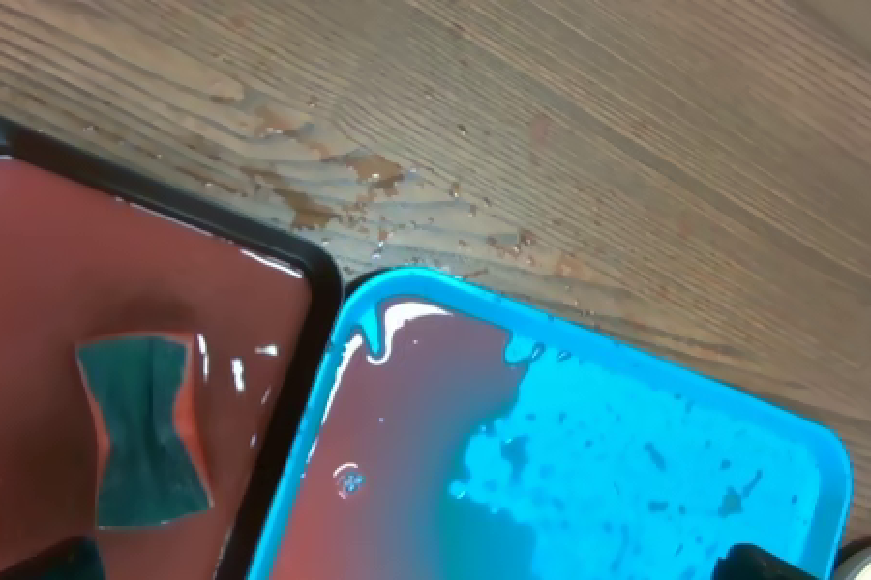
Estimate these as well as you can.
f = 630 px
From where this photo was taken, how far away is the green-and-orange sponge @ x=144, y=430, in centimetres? about 29.4 cm
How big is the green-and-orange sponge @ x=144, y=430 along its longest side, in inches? about 3.6 in
